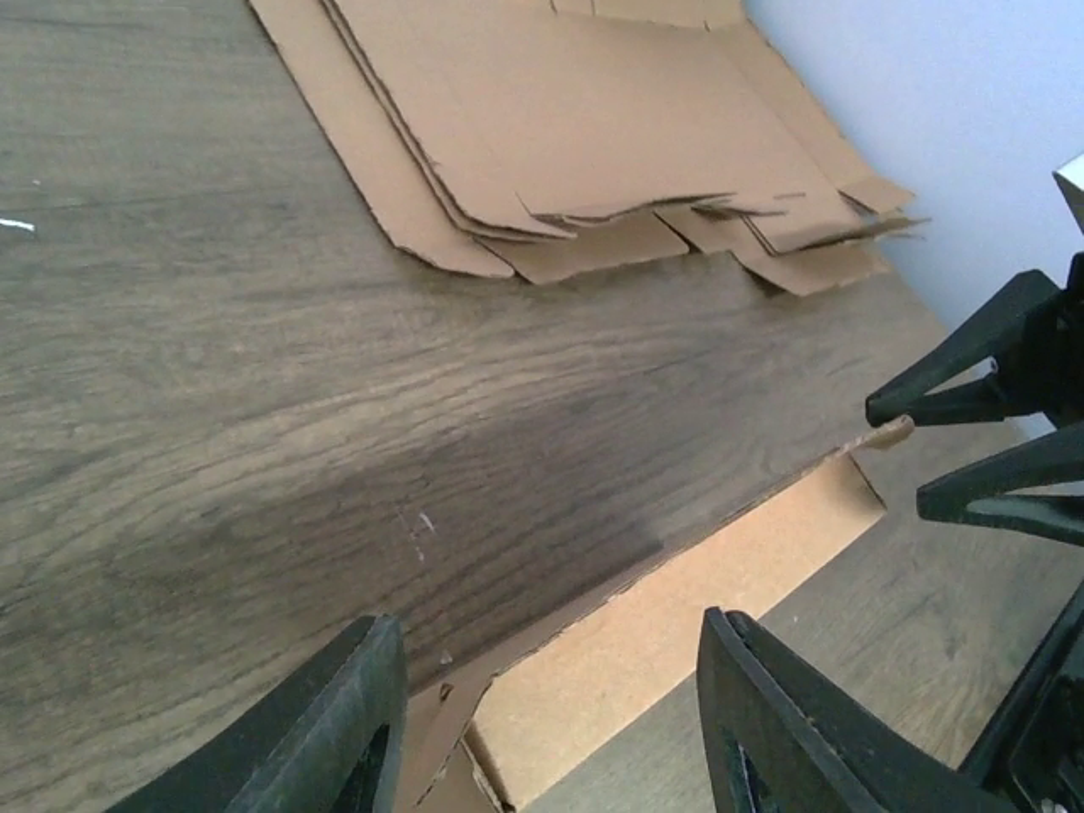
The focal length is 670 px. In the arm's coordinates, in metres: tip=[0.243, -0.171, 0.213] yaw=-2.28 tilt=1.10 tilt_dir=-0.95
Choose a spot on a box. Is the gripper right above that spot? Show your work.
Box: at (495, 735)
Spot straight below the gripper: (317, 791)
Error right in the picture: about 0.018 m
Error up in the picture: about 0.000 m
Picture right, in the arm's axes = (cos(yaw), sin(yaw)) = (cos(-2.28), sin(-2.28)) = (-0.651, -0.759)
Picture up, in the arm's axes = (-sin(yaw), cos(yaw)) = (0.759, -0.651)
Move = error right * picture right + error up * picture up = 0.018 * (-0.651, -0.759) + 0.000 * (0.759, -0.651) = (-0.012, -0.014) m
Target = tip + move = (0.243, -0.171) + (-0.012, -0.014) = (0.231, -0.185) m
Length of the move = sqrt((-0.012)^2 + (-0.014)^2) = 0.018 m
Lined up (within 0.02 m)? 0.018 < 0.02, so yes
